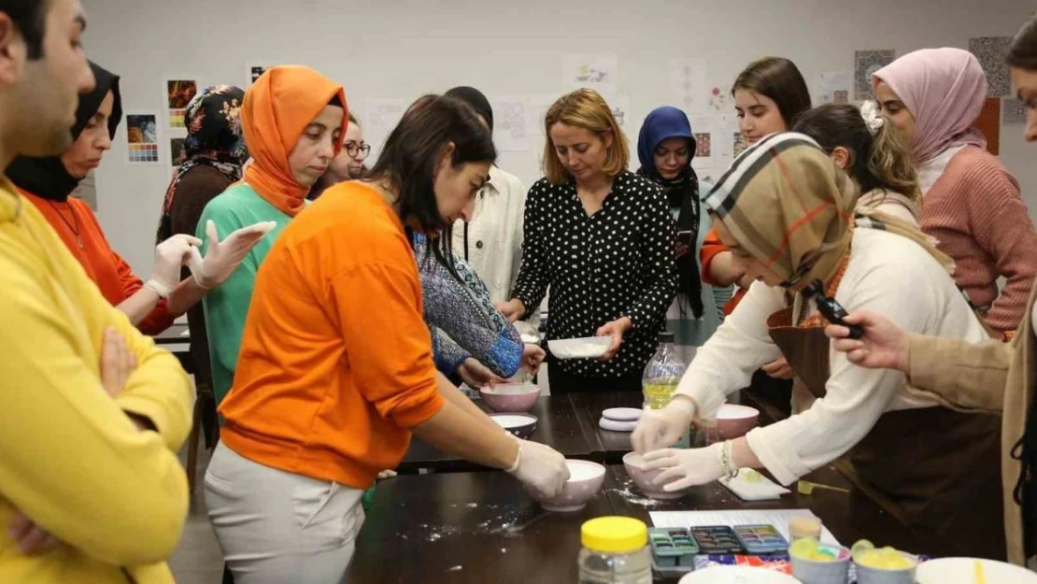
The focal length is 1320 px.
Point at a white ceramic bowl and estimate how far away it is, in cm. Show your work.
Location: (575, 488)
Edges: (546, 509), (603, 467)
Size in the image = sqrt((603 - 546)**2 + (509 - 467)**2) = 71 px
Physical size ~ 12.5 cm
Depth = focal length * physical size / size in the image = 1320 * 12.5 / 71 = 232.4 cm
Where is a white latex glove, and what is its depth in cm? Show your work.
Location: (225, 252)
Edges: (194, 277), (272, 221)
Size in the image = sqrt((272 - 194)**2 + (277 - 221)**2) = 96 px
Physical size ~ 20.0 cm
Depth = focal length * physical size / size in the image = 1320 * 20.0 / 96 = 275.0 cm
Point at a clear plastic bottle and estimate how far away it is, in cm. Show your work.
Location: (663, 378)
Edges: (660, 333), (674, 448)
Size in the image = sqrt((674 - 660)**2 + (448 - 333)**2) = 116 px
Physical size ~ 25.5 cm
Depth = focal length * physical size / size in the image = 1320 * 25.5 / 116 = 290.2 cm
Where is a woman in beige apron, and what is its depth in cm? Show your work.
Location: (851, 401)
Edges: (736, 161), (963, 553)
Size in the image = sqrt((963 - 736)**2 + (553 - 161)**2) = 453 px
Physical size ~ 75.0 cm
Depth = focal length * physical size / size in the image = 1320 * 75.0 / 453 = 218.5 cm
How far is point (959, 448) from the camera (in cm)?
218.0
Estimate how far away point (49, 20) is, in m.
1.62
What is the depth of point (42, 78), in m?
1.61
